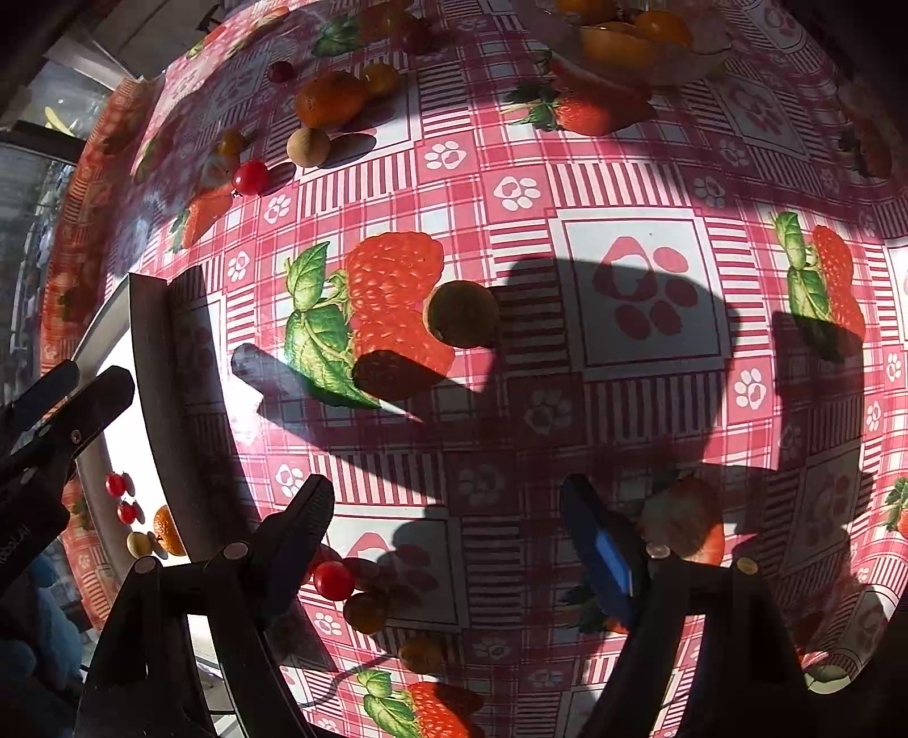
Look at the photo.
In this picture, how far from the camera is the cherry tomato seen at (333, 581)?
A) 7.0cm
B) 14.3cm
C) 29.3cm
B
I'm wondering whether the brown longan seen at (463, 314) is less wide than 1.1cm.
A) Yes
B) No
B
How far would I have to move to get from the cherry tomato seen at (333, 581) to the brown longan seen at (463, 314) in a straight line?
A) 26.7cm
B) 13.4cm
B
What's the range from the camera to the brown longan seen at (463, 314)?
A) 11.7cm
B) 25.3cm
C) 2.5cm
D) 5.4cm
A
